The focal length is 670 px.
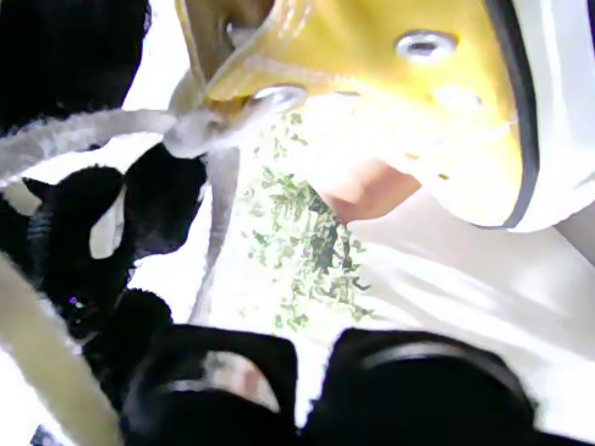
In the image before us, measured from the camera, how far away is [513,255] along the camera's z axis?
1.568 feet

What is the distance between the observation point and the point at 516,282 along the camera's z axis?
474mm

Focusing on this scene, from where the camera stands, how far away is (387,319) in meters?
0.505

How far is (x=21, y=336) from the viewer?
0.072m

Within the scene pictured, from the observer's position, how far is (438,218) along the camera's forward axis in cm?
50.2

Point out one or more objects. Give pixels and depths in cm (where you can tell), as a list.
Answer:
- white shoelace (20, 326): 7.2 cm
- top eyelets (274, 98)

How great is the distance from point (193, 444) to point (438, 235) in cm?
44.2

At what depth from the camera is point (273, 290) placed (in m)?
0.549

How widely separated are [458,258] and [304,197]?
0.130 meters

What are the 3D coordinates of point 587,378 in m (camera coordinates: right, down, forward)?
(0.176, 0.097, 0.442)

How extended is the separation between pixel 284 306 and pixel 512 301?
0.169m

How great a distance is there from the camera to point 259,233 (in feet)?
1.842

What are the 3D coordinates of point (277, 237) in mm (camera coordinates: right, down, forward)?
(-18, 13, 555)

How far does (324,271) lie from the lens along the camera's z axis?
53.3cm
